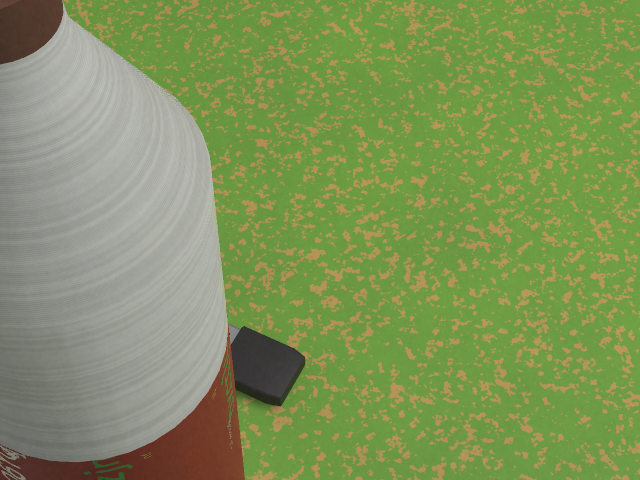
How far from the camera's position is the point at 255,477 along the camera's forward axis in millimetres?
544

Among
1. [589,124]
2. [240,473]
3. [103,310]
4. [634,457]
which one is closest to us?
[103,310]

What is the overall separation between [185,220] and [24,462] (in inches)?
4.21

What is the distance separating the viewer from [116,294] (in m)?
0.318

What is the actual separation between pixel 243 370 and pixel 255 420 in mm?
22

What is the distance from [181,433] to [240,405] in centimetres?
17.1

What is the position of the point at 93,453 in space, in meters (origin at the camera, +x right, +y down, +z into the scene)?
(-0.066, 0.062, 0.376)

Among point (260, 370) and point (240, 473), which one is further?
point (260, 370)

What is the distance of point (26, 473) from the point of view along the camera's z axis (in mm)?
394

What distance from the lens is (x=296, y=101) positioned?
0.660m

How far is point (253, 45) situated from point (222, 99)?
4.0 centimetres

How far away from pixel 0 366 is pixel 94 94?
8.0 centimetres

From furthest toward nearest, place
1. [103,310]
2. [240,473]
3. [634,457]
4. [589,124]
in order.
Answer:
[589,124] → [634,457] → [240,473] → [103,310]

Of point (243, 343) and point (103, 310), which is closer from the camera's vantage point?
point (103, 310)

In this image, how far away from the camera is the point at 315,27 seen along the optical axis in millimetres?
688

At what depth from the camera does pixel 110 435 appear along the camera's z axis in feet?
1.213

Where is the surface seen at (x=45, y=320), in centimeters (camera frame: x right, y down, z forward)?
(-6.7, 2.0, 31.5)

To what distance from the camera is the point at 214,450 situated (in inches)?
16.73

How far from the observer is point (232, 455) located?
1.483 ft

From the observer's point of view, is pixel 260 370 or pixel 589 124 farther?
pixel 589 124

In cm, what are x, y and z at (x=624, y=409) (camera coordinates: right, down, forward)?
(13.2, 7.4, 56.2)

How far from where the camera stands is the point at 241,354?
0.566 metres

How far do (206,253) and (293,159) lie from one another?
0.296 metres
